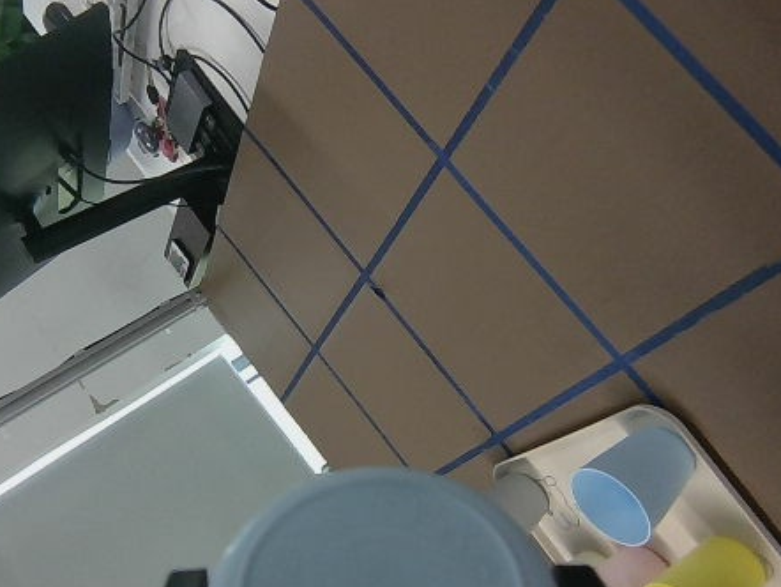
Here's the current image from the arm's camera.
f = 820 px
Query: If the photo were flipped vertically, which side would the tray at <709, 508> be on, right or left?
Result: Right
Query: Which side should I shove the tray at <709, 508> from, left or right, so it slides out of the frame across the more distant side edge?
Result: Right
